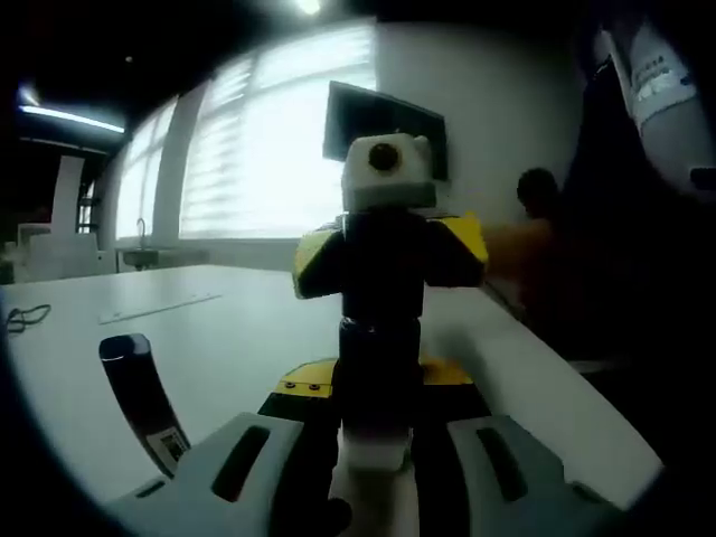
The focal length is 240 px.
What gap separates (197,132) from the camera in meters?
1.603

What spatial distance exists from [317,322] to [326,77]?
5.755ft

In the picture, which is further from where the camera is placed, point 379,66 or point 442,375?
point 379,66

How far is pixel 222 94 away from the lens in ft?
5.114

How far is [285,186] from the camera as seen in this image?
139.5 centimetres

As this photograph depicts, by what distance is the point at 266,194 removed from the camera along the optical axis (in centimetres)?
142.5

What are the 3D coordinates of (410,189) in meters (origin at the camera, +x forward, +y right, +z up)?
(0.182, 0.035, 0.055)

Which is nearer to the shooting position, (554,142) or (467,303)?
(467,303)

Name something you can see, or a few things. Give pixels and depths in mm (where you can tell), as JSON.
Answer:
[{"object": "black tube", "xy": [141, 392]}, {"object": "dark screen", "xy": [386, 119], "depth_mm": 923}, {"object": "cosmetic bottle", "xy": [382, 359], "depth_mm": 88}, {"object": "white table", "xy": [247, 336], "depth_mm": 266}]

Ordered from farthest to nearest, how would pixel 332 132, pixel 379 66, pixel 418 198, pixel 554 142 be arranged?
pixel 379 66, pixel 554 142, pixel 332 132, pixel 418 198

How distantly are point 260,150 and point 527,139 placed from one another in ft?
5.786

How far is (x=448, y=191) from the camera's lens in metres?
1.158

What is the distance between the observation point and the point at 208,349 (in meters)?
0.207

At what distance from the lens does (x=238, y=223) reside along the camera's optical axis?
1.475m

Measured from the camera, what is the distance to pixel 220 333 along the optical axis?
0.840 ft

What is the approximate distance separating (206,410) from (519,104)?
1788 millimetres

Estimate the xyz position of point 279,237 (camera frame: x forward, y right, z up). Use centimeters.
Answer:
(140.8, -54.5, 12.7)

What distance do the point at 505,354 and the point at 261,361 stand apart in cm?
26.4
